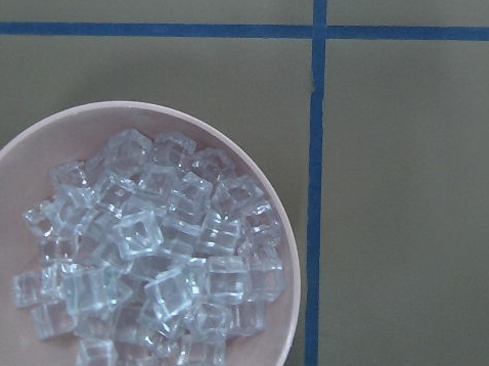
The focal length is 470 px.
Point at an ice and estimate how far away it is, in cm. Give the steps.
Pixel: (51, 319)
Edges: (34, 324), (68, 314)
Apparent size = √((68 − 34)² + (324 − 314)²) = 35 px
Actual size ≈ 2.3 cm
Distance from the camera = focal length × actual size / apparent size = 470 × 2.3 / 35 = 30.9 cm
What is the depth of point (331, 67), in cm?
35.7
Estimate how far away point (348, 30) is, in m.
0.357
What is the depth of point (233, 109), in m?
0.361
